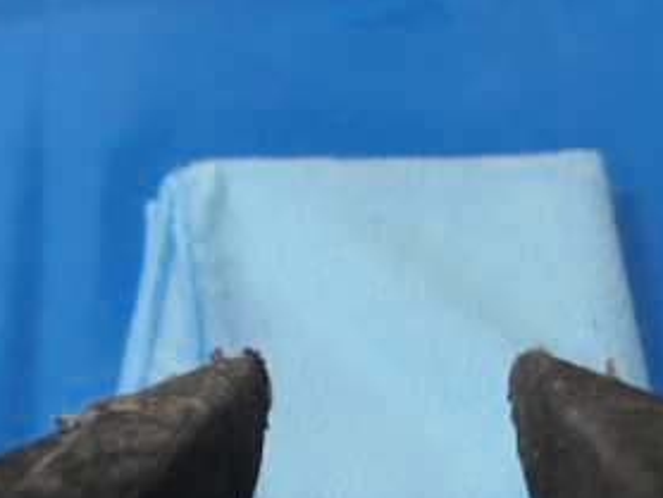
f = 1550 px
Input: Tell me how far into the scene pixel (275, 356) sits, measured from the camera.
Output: 438 millimetres.
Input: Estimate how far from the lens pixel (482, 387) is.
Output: 427 millimetres.
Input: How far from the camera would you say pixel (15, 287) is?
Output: 497 millimetres.
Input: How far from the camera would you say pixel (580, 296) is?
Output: 453 millimetres.
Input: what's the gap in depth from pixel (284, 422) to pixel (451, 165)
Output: 76 millimetres.
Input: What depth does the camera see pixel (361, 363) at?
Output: 436 millimetres.
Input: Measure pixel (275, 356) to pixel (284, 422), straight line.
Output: 24 millimetres.
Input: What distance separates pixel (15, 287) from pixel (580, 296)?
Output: 179 millimetres.
